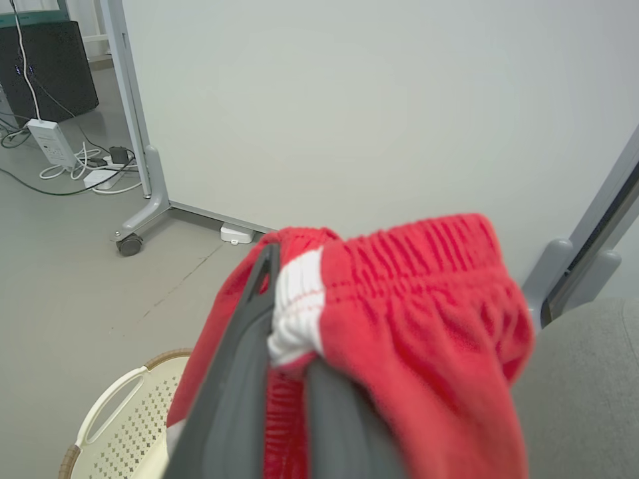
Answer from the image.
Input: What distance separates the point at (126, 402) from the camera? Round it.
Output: I'd estimate 0.40m.
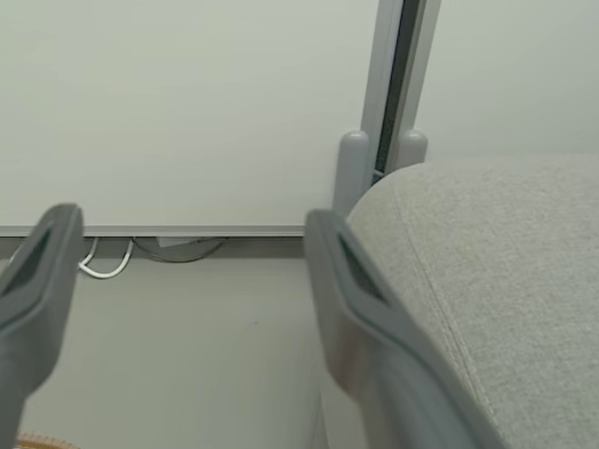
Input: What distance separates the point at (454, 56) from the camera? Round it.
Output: I'd estimate 0.75m.
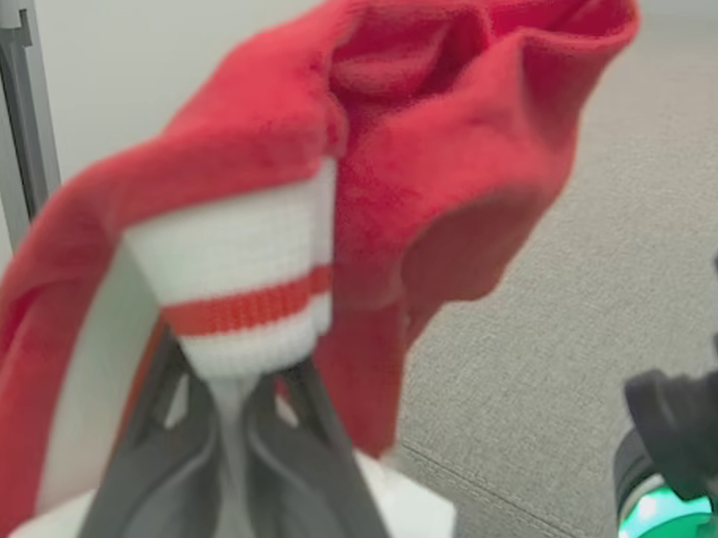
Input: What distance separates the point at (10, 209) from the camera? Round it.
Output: I'd estimate 0.72m.
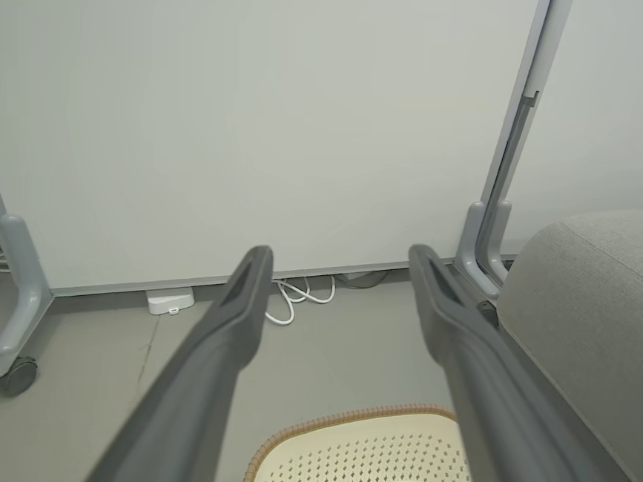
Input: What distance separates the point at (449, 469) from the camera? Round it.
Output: I'd estimate 0.47m.
